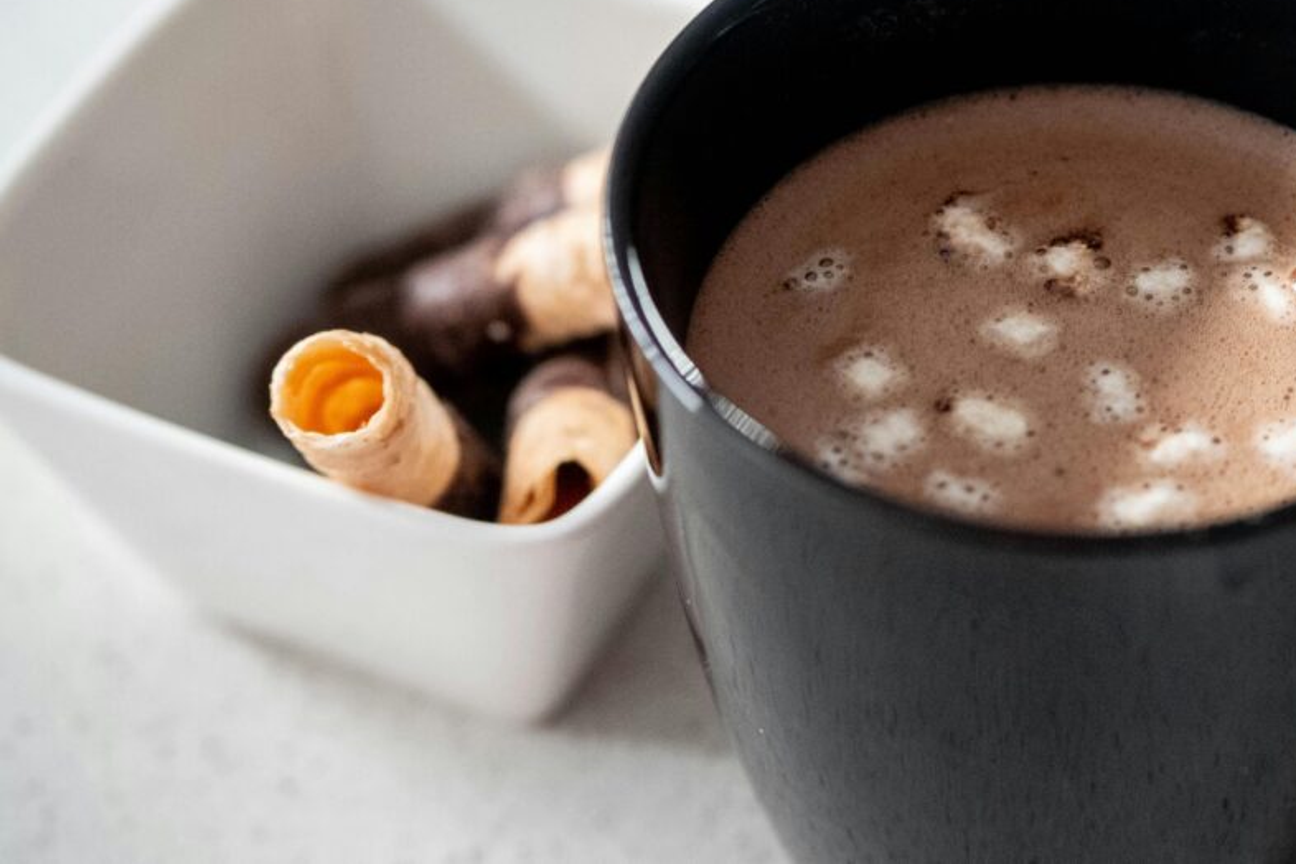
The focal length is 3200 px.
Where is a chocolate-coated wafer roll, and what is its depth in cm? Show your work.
Location: (490, 297)
Edge pixels: (328, 320), (605, 271)
Apparent span = √((605 − 328)² + (320 − 271)²) = 281 px
Physical span ≈ 3.5 cm
Distance from the camera = focal length × physical span ÷ apparent span = 3200 × 3.5 ÷ 281 = 39.9 cm
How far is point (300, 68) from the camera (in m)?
0.423
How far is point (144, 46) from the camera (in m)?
0.399
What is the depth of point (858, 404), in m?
0.290
